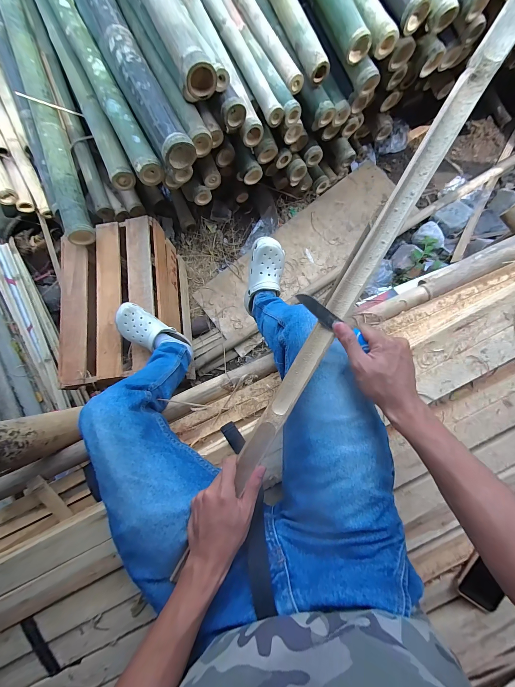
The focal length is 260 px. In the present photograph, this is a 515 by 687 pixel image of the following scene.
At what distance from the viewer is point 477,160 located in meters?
1.328

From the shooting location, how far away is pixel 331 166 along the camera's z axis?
1301 mm

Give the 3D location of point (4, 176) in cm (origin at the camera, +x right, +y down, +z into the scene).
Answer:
(-103.4, -68.1, 105.5)

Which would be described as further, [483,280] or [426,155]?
[483,280]

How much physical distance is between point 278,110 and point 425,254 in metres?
0.872

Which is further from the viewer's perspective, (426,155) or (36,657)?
(36,657)

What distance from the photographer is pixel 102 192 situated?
105.4 centimetres

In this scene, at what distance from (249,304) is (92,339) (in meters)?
0.578

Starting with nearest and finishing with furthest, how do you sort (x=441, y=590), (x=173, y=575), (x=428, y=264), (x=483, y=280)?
1. (x=173, y=575)
2. (x=441, y=590)
3. (x=483, y=280)
4. (x=428, y=264)

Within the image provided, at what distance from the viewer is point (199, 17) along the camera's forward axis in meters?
0.845

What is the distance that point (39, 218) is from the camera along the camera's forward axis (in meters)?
1.119

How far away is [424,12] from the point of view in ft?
2.488

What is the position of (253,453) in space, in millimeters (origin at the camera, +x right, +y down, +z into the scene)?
(-6, 150, 354)

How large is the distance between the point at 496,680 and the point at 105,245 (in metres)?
1.422

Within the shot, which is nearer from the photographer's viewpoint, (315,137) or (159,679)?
(159,679)

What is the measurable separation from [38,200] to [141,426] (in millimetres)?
1249

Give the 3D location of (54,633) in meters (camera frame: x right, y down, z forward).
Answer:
(-0.348, 0.497, 0.443)

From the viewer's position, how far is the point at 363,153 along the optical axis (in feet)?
4.420

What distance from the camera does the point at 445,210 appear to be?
50.01 inches

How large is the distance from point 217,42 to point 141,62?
0.292 meters

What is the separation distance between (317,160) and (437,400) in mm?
1065

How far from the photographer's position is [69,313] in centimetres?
87.2

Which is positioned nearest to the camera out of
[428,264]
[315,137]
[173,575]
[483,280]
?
[173,575]
